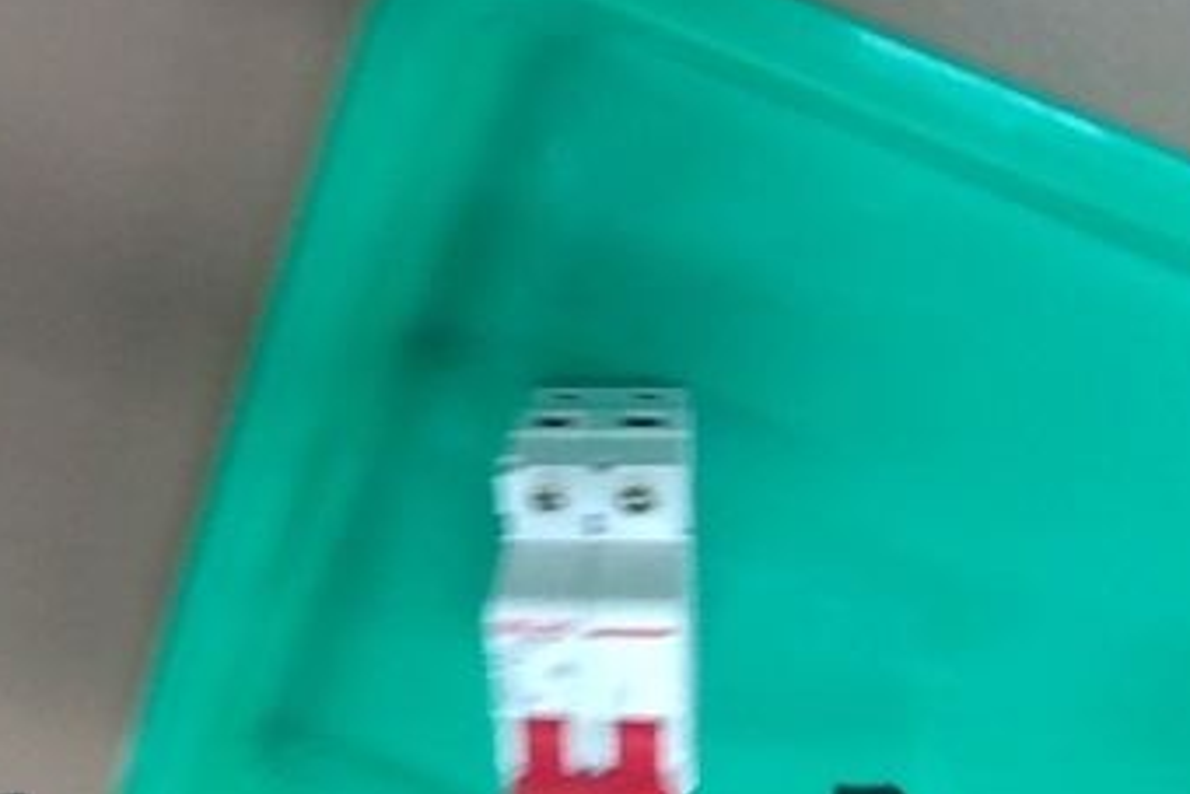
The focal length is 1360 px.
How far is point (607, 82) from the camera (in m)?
0.28
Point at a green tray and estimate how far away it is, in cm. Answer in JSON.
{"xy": [1170, 526], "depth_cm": 29.3}
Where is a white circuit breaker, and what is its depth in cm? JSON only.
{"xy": [589, 620], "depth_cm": 24.6}
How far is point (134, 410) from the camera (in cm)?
32.3
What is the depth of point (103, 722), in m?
0.36
